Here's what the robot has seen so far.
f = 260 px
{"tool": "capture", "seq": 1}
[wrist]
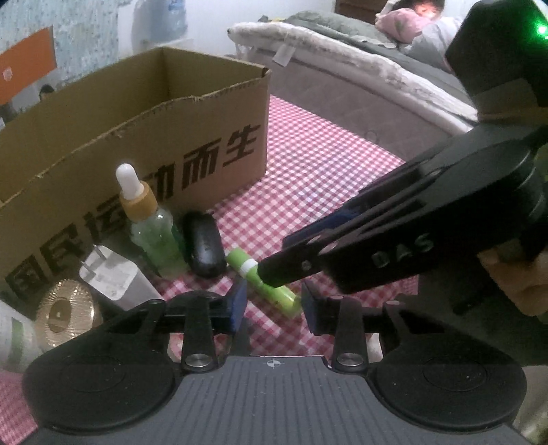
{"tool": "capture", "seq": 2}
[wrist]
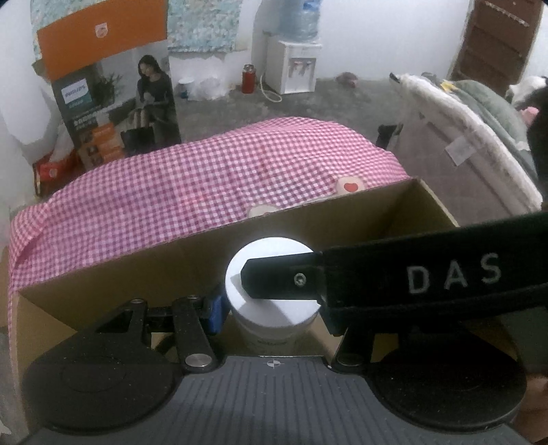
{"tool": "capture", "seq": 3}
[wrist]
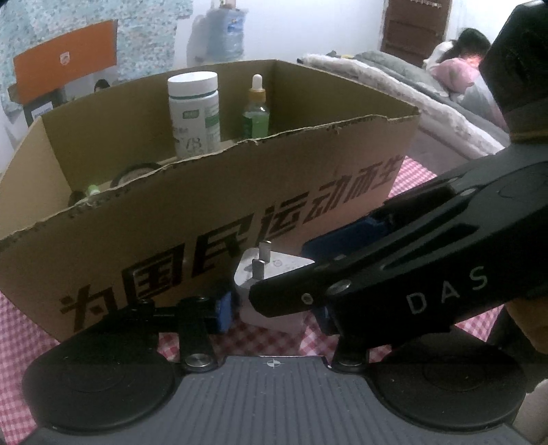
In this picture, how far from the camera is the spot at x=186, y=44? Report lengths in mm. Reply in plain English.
From the lens, the spot at x=186, y=44 is about 1361 millimetres away.
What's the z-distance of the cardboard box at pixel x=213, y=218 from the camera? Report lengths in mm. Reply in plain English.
In this image, the depth of the cardboard box at pixel x=213, y=218 is roughly 118 millimetres.
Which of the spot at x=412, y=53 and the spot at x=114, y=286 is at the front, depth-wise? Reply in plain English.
Of the spot at x=114, y=286 and the spot at x=412, y=53, the one nearer the lens is the spot at x=114, y=286.
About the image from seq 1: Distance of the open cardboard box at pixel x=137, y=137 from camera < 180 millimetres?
yes
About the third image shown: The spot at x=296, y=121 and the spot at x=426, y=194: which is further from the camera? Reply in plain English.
Of the spot at x=296, y=121 and the spot at x=426, y=194, the one farther from the camera is the spot at x=296, y=121.
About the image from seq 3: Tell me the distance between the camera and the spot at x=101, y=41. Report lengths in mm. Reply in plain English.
The range from the camera to the spot at x=101, y=41 is 618 millimetres.
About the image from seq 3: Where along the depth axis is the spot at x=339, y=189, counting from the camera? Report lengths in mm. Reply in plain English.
The spot at x=339, y=189 lies at roughly 175 millimetres from the camera.
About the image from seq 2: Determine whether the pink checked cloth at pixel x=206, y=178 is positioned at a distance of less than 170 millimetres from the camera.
no
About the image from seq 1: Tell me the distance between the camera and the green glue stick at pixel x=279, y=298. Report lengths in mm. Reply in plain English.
From the lens, the green glue stick at pixel x=279, y=298 is about 169 millimetres away.
